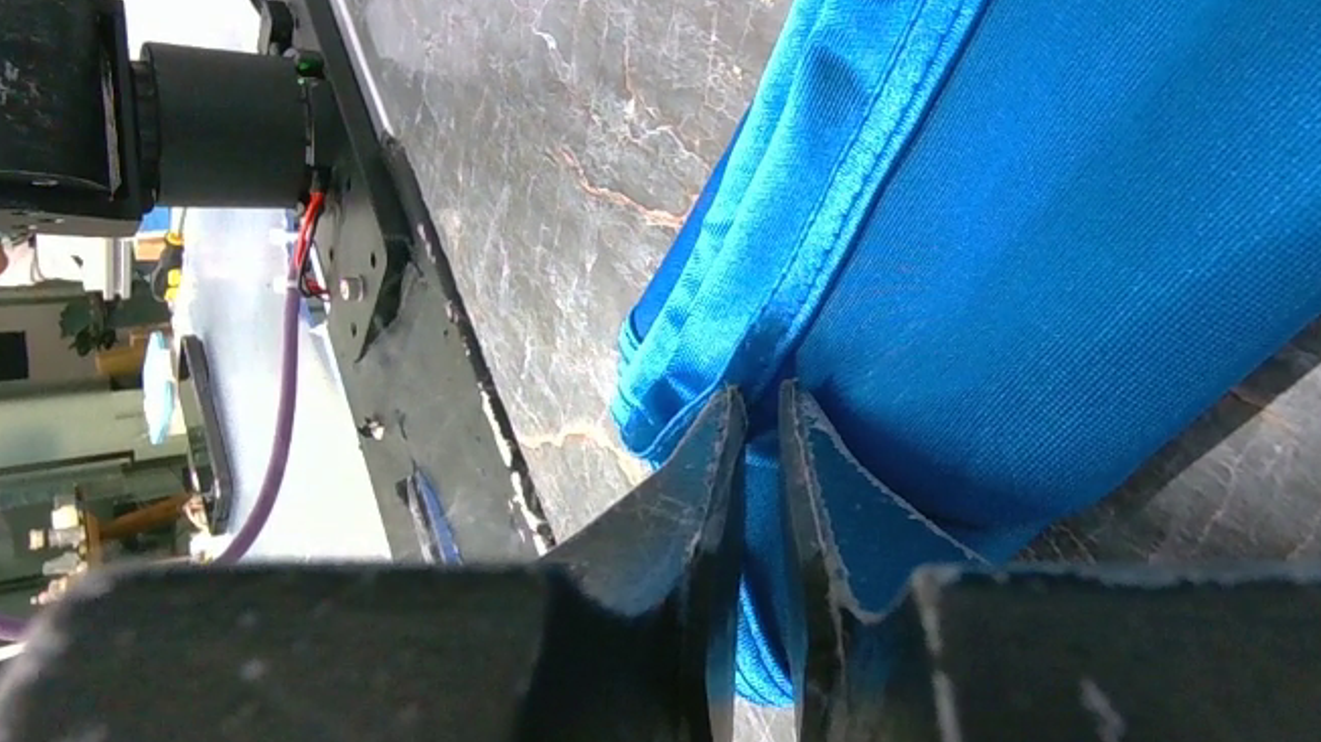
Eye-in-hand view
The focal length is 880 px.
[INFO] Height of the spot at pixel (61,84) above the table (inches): 3.8
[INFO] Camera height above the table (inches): 4.2
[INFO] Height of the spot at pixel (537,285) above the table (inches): 0.0
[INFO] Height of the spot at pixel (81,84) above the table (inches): 3.5
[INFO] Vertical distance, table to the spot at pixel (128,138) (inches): 3.0
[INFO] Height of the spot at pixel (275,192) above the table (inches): 1.1
